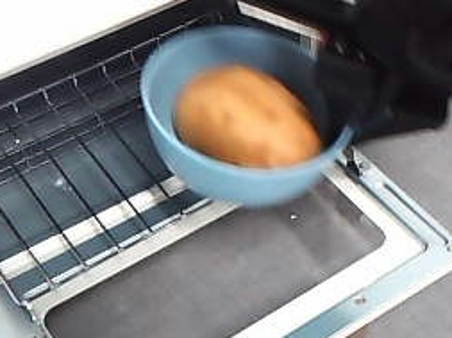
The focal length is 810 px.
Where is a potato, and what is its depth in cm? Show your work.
Location: (236, 113)
Edge pixels: (180, 91), (320, 147)
Size in the image = √((320 - 180)² + (147 - 91)²) = 151 px
Physical size ≈ 9.0 cm
Distance = focal length × physical size / size in the image = 810 × 9.0 / 151 = 48.3 cm
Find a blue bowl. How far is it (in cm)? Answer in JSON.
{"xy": [197, 50], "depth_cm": 50.6}
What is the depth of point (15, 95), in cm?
60.6
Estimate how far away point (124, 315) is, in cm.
56.9
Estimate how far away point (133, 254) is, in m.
0.553
